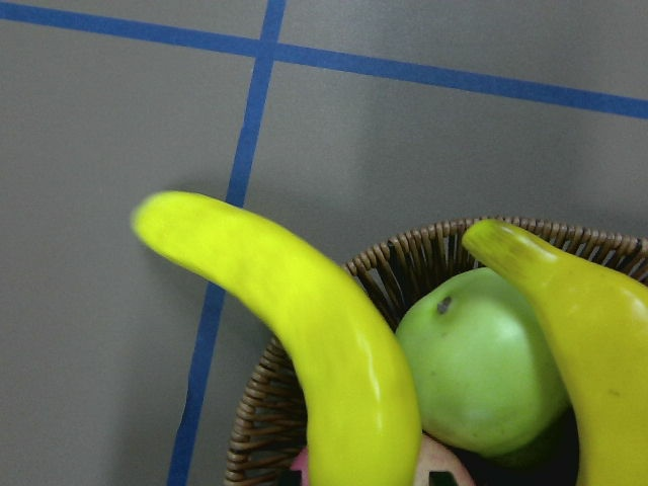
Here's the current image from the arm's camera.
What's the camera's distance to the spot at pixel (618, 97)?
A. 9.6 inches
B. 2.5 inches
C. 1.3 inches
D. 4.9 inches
A
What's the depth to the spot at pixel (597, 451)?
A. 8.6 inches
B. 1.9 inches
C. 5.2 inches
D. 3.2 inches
C
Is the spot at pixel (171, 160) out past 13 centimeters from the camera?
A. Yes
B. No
A
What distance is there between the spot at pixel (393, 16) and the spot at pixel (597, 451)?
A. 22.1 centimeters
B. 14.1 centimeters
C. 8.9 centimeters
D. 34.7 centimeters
A
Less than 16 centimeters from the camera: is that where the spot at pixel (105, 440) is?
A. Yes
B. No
B
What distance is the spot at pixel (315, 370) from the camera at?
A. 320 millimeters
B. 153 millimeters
B
